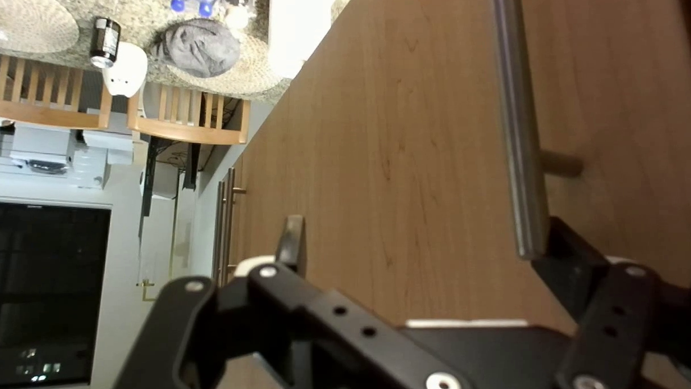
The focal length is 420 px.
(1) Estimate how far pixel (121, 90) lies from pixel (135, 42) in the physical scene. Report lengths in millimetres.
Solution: Around 145 millimetres.
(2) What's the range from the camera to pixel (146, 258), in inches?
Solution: Somewhere near 150.5 inches.
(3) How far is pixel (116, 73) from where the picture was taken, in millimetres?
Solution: It's about 1178 millimetres away.
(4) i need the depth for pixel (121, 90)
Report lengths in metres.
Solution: Maybe 1.238 metres.
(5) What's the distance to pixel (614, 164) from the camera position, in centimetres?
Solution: Close to 14.9 centimetres.
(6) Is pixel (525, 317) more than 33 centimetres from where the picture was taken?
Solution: no
